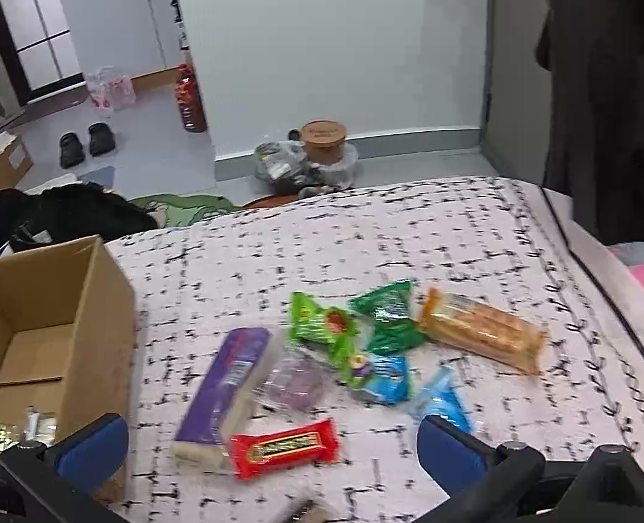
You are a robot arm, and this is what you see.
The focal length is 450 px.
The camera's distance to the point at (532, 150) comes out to 1.190 m.
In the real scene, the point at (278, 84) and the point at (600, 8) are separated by 1.125 m, point to point.
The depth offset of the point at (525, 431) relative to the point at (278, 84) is -1.060 m.
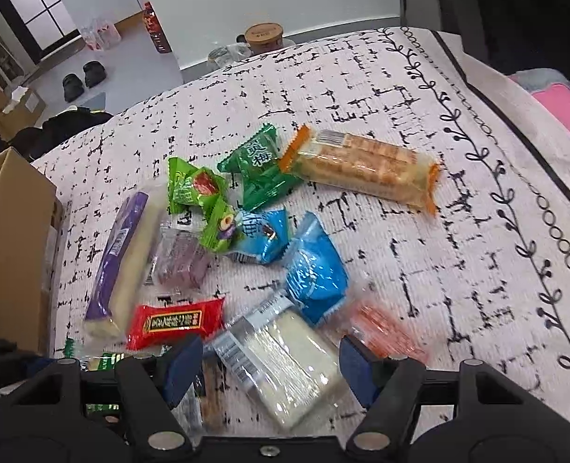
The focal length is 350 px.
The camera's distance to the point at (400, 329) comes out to 0.169 m.
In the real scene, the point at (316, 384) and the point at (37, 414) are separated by 0.136 m, point to point.
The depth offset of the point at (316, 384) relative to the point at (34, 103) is -1.344 m.
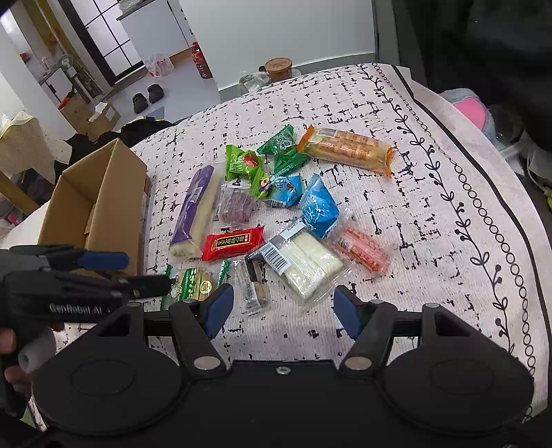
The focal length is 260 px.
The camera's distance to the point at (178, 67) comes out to 1.828 m.
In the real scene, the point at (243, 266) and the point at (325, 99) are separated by 0.275 m, point to point.
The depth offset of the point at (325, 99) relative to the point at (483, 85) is 0.131 m.
